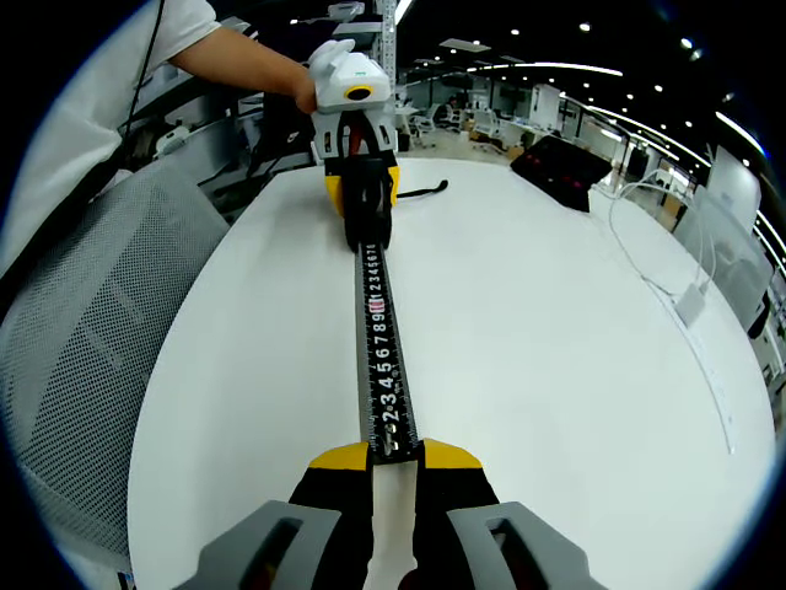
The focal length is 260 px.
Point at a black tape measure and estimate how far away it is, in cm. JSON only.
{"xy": [394, 443], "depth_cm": 11.5}
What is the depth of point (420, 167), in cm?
46.4
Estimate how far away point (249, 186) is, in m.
1.134
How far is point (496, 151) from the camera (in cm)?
332.8
